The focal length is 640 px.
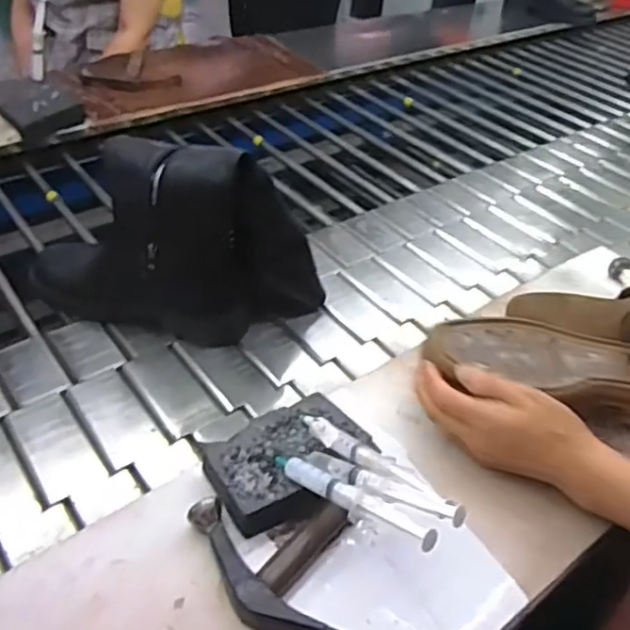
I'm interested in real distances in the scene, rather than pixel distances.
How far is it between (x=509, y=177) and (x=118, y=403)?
0.793m

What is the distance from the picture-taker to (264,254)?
72.4 cm

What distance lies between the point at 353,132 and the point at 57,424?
3.081ft

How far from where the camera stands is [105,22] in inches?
58.19

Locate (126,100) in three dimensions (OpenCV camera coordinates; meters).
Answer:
(-0.337, -0.384, 1.146)

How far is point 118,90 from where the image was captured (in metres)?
1.163

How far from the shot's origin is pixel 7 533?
0.569 m

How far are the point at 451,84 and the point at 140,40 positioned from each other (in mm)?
734

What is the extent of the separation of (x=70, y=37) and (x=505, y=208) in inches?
42.17

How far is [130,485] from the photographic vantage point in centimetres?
61.4

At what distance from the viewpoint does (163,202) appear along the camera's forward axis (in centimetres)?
65.5

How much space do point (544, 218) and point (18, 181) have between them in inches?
33.76

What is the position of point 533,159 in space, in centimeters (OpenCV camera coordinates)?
(41.2, -29.3, 121.3)

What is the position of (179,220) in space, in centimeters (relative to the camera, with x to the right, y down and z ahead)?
(-14.1, -9.8, 66.7)

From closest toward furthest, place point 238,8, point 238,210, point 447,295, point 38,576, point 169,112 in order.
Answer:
point 38,576 < point 238,210 < point 447,295 < point 169,112 < point 238,8

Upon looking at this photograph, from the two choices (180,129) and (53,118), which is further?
(180,129)

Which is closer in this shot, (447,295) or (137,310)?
(137,310)

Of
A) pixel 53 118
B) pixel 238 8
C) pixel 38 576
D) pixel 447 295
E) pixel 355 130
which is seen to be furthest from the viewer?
pixel 238 8

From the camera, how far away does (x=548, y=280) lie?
864 millimetres

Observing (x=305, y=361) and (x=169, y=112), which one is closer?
(x=305, y=361)

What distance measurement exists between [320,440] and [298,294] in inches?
10.90

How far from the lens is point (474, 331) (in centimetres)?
62.3

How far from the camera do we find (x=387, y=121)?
1418 mm
